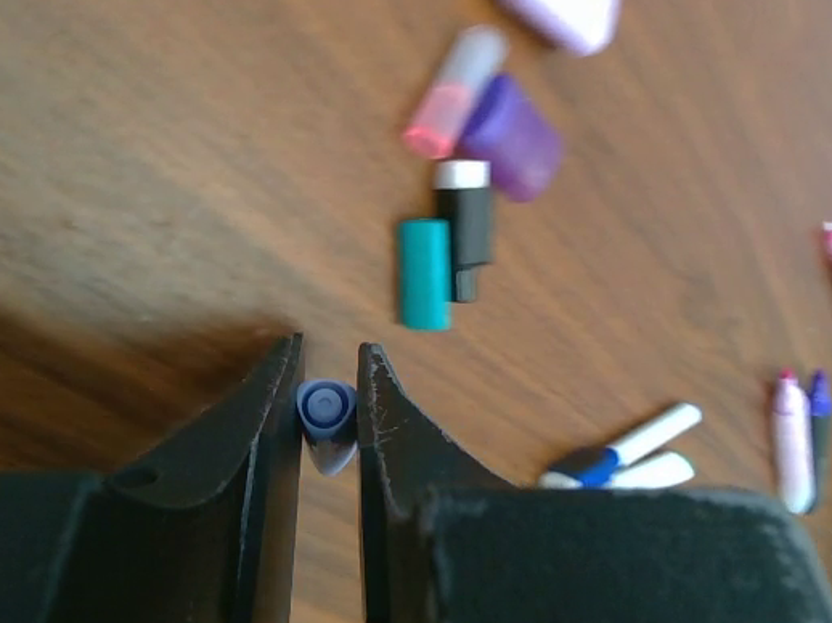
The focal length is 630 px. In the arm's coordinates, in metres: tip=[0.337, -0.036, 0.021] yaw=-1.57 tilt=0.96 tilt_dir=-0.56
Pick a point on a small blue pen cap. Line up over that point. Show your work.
Small blue pen cap: at (424, 240)
Going straight down, the gripper lands at: (300, 347)
Gap right in the picture ≈ 0.033 m
Gap up in the picture ≈ 0.027 m
Picture right, in the arm's axes = (cos(yaw), sin(yaw)) = (cos(-1.57), sin(-1.57)) = (0.001, -1.000)
Picture up, in the arm's axes = (-sin(yaw), cos(yaw)) = (1.000, 0.001)
Move = gap right × picture right + gap up × picture up = 0.033 × (0.001, -1.000) + 0.027 × (1.000, 0.001) = (0.027, -0.033) m
New position = tip + move = (0.337, -0.036) + (0.027, -0.033) = (0.364, -0.069) m
Distance to move = √(0.027² + (-0.033)²) = 0.043 m
Lined up to begin with (within 0.02 m)? 0.043 ≥ 0.02, so no
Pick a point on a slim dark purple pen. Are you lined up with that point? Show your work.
Slim dark purple pen: at (821, 405)
Going straight down, the gripper lands at: (300, 347)
Gap right in the picture ≈ 0.372 m
Gap up in the picture ≈ -0.085 m
Picture right, in the arm's axes = (cos(yaw), sin(yaw)) = (cos(-1.57), sin(-1.57)) = (0.001, -1.000)
Picture up, in the arm's axes = (-sin(yaw), cos(yaw)) = (1.000, 0.001)
Move = gap right × picture right + gap up × picture up = 0.372 × (0.001, -1.000) + (-0.085) × (1.000, 0.001) = (-0.085, -0.372) m
New position = tip + move = (0.337, -0.036) + (-0.085, -0.372) = (0.252, -0.408) m
Distance to move = √((-0.085)² + (-0.372)²) = 0.382 m
Lined up (within 0.02 m)? 0.382 ≥ 0.02, so no
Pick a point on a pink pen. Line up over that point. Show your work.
Pink pen: at (792, 429)
Going straight down, the gripper lands at: (300, 347)
Gap right in the picture ≈ 0.332 m
Gap up in the picture ≈ -0.092 m
Picture right, in the arm's axes = (cos(yaw), sin(yaw)) = (cos(-1.57), sin(-1.57)) = (0.001, -1.000)
Picture up, in the arm's axes = (-sin(yaw), cos(yaw)) = (1.000, 0.001)
Move = gap right × picture right + gap up × picture up = 0.332 × (0.001, -1.000) + (-0.092) × (1.000, 0.001) = (-0.092, -0.332) m
New position = tip + move = (0.337, -0.036) + (-0.092, -0.332) = (0.245, -0.368) m
Distance to move = √((-0.092)² + (-0.332)²) = 0.345 m
Lined up to begin with (within 0.02 m)? 0.345 ≥ 0.02, so no
